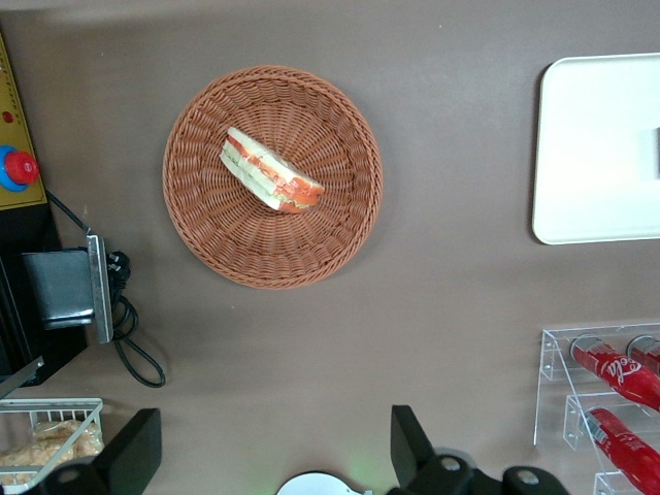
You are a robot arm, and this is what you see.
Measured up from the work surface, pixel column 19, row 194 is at 72 mm.
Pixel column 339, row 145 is 16 mm above the work surface.
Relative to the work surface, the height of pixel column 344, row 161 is 15 mm.
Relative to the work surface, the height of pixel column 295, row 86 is 42 mm.
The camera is 596 mm above the work surface.
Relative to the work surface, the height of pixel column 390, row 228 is 0 mm.
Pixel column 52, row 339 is 88 mm above the work surface.
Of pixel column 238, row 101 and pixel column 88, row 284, pixel column 238, row 101 is lower.
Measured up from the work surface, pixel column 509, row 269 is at 0 mm.
